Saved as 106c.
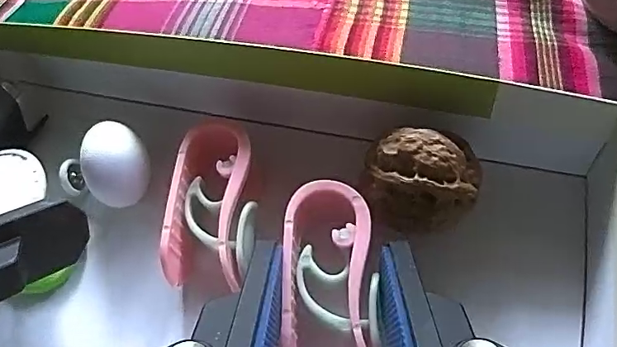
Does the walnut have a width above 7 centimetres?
no

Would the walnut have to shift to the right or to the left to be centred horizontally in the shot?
left

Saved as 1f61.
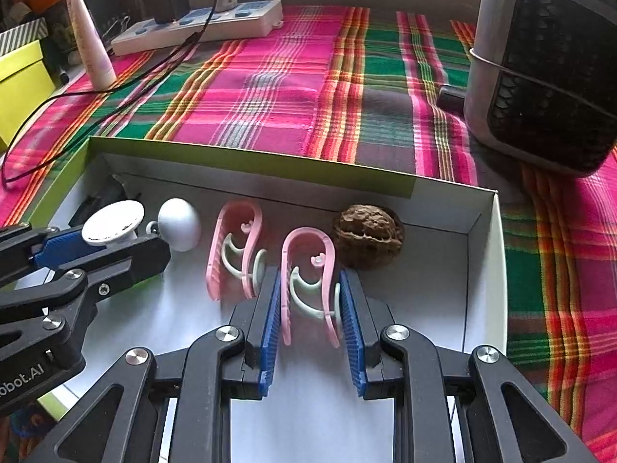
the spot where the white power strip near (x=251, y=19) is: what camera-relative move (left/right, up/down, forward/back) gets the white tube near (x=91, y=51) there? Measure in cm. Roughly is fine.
right by 18 centimetres; up by 3 centimetres; forward by 5 centimetres

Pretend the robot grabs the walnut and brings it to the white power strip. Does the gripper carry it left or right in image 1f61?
left

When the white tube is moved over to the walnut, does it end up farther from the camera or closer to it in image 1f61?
closer

